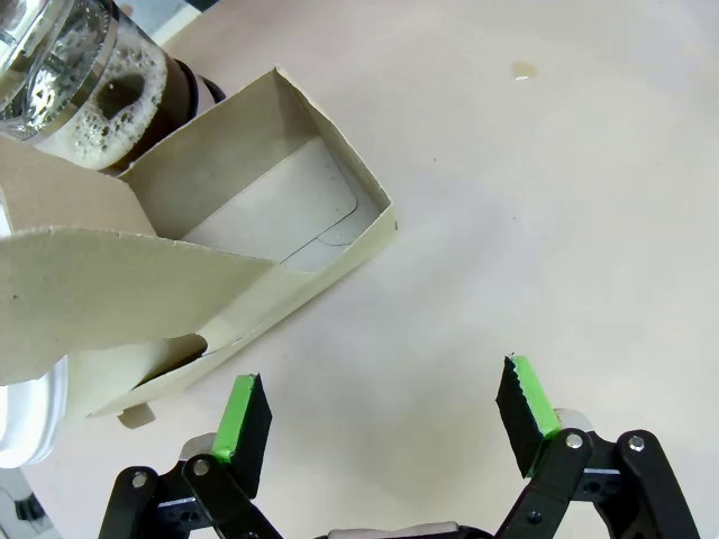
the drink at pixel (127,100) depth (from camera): 163 millimeters
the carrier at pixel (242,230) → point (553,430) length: 218 millimeters
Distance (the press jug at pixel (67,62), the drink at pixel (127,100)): 39 millimeters
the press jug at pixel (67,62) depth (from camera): 127 millimeters
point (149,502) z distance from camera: 76 millimeters
